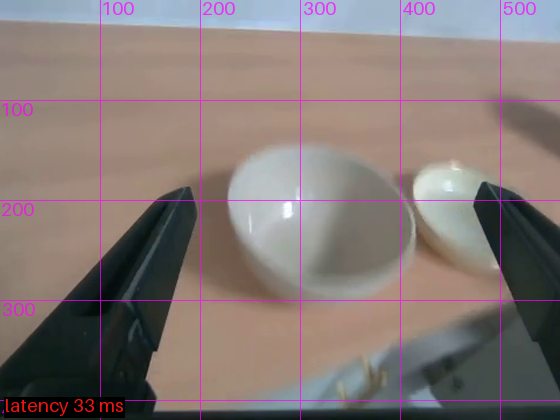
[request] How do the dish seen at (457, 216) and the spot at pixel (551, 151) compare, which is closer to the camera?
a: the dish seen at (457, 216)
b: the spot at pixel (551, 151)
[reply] a
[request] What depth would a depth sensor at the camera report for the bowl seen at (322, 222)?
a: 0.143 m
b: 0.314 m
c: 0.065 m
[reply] b
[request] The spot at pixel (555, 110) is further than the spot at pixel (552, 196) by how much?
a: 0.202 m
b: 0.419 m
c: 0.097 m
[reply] a
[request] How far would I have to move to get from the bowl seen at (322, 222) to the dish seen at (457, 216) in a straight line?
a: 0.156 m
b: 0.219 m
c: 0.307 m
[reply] a
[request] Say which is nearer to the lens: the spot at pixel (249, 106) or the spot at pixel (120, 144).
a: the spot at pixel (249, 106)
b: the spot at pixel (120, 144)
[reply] b
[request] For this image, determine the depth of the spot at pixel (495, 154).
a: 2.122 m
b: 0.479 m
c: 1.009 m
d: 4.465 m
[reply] b
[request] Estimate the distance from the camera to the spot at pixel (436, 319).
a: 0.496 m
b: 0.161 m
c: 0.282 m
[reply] c
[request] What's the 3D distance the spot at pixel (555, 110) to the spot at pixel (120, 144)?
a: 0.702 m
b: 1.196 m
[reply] a
